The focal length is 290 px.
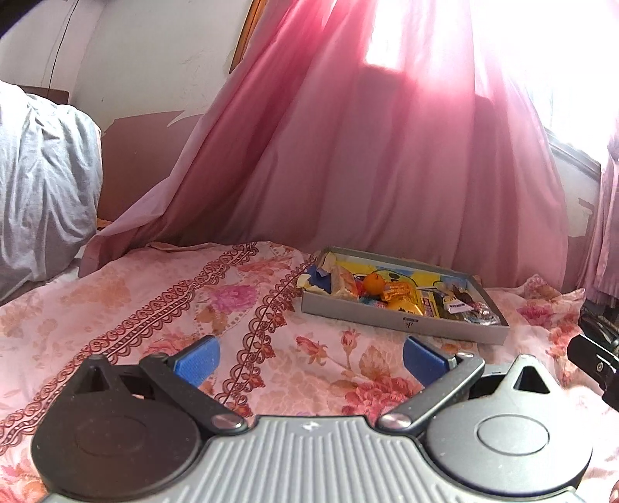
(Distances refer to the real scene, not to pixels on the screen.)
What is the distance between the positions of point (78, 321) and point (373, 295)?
0.47 m

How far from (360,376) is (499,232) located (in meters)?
0.60

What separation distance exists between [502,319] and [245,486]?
0.51 metres

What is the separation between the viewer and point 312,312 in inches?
17.18

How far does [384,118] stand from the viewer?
664 millimetres

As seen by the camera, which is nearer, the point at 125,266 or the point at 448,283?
the point at 125,266

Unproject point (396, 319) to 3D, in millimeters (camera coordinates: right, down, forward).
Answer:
(127, 76, 410)

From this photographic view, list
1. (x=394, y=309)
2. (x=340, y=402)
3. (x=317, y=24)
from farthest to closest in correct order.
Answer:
(x=317, y=24) > (x=394, y=309) > (x=340, y=402)

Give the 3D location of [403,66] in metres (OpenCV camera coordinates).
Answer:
(0.247, -0.543, 0.603)

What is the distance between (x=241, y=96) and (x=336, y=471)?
635 mm

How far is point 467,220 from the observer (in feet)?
2.27

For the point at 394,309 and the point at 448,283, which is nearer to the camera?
the point at 394,309

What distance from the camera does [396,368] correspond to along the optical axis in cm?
36.6

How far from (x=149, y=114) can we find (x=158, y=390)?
1066 millimetres

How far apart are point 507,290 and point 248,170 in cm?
67.7

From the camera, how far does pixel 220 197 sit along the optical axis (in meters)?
0.69

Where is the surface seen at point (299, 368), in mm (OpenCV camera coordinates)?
(-16, 134, 366)

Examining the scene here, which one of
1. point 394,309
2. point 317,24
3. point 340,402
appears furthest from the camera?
point 317,24

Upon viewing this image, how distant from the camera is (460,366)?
0.275ft

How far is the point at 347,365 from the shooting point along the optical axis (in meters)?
0.37

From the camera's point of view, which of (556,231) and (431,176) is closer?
(556,231)

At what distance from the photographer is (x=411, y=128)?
2.039ft

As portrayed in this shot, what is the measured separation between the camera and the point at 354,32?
1.689 ft
